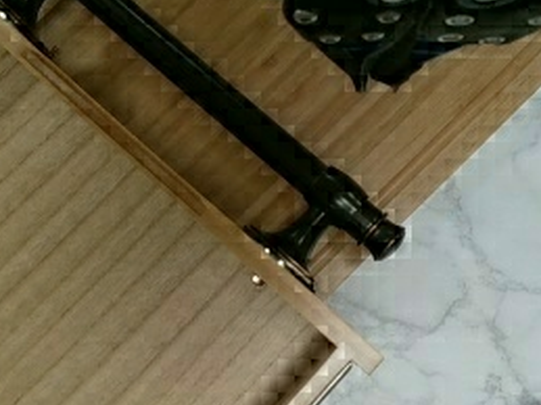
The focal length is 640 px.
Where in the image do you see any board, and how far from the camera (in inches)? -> [462, 84], 17in
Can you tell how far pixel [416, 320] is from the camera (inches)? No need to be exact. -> 17
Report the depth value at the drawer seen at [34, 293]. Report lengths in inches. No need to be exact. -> 17
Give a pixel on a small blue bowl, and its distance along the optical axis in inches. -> Small blue bowl not visible.
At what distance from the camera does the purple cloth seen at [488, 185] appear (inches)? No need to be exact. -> Not visible.
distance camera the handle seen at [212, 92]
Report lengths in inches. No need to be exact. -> 15
